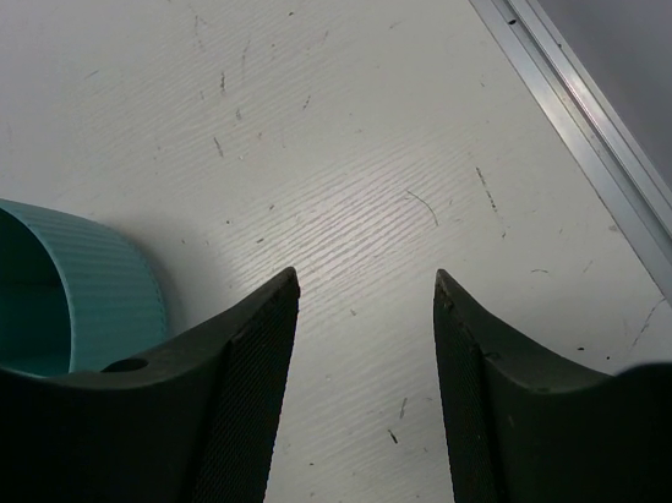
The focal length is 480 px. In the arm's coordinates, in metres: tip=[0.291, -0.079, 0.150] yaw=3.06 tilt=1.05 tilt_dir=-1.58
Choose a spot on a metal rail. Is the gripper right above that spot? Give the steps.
Metal rail: pixel (580, 135)
Where the gripper would land: (404, 292)
Gap right in the picture ~ 0.111 m
Gap up in the picture ~ 0.099 m
Picture right, in the arm's axes = (cos(yaw), sin(yaw)) = (cos(3.06), sin(3.06)) = (-0.997, 0.082)
Picture up, in the arm's axes = (-sin(yaw), cos(yaw)) = (-0.082, -0.997)
Move = gap right * picture right + gap up * picture up = 0.111 * (-0.997, 0.082) + 0.099 * (-0.082, -0.997) = (-0.119, -0.090) m
Target = tip + move = (0.291, -0.079) + (-0.119, -0.090) = (0.172, -0.169) m
Distance to move = sqrt((-0.119)**2 + (-0.090)**2) = 0.149 m
Lined up (within 0.02 m)? 0.149 >= 0.02, so no
